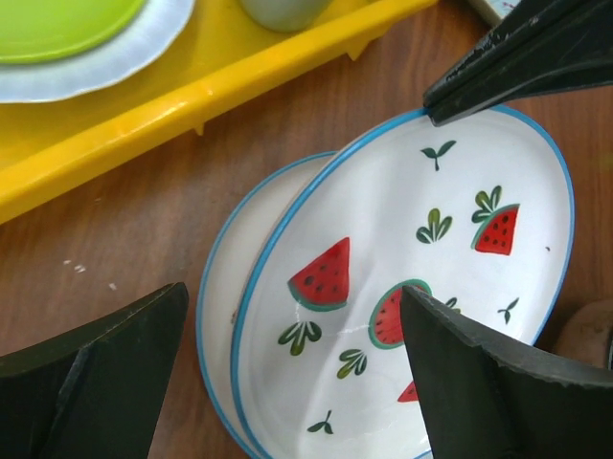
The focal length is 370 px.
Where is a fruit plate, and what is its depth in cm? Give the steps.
Location: (456, 210)
Opposite edges: (250, 441), (545, 132)
Span in pixels = sqrt((545 - 250)^2 + (441 - 132)^2) = 427 px
Real span ≈ 19.8 cm
Depth = focal length * real span / span in pixels = 370 * 19.8 / 427 = 17.2 cm
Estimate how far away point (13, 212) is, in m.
0.176
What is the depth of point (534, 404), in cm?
6.1
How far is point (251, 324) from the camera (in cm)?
14.7
